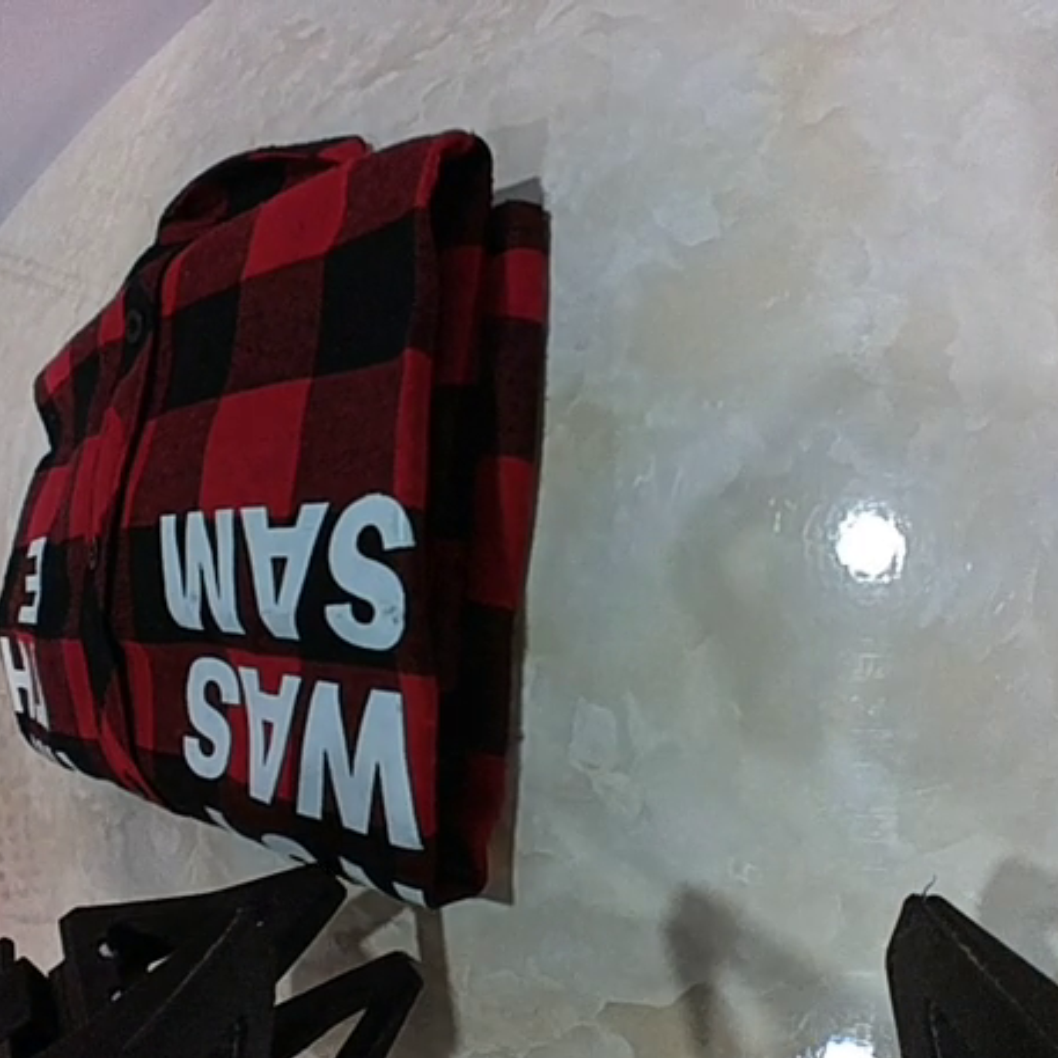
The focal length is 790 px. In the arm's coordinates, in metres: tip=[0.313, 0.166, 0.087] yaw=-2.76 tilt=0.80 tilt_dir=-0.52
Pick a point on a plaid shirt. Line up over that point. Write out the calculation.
Plaid shirt: at (258, 614)
Spot straight below the gripper: (776, 845)
Offset right in the picture ≈ -0.126 m
Offset up in the picture ≈ 0.055 m
Picture right, in the arm's axes = (cos(yaw), sin(yaw)) = (cos(-2.76), sin(-2.76)) = (-0.928, -0.372)
Picture up, in the arm's axes = (-sin(yaw), cos(yaw)) = (0.372, -0.928)
Move = offset right * picture right + offset up * picture up = -0.126 * (-0.928, -0.372) + 0.055 * (0.372, -0.928) = (0.137, -0.004) m
New position = tip + move = (0.313, 0.166) + (0.137, -0.004) = (0.450, 0.162) m
Distance to move = sqrt(0.137^2 + (-0.004)^2) = 0.137 m
Lined up already (within 0.02 m)? 0.137 >= 0.02, so no
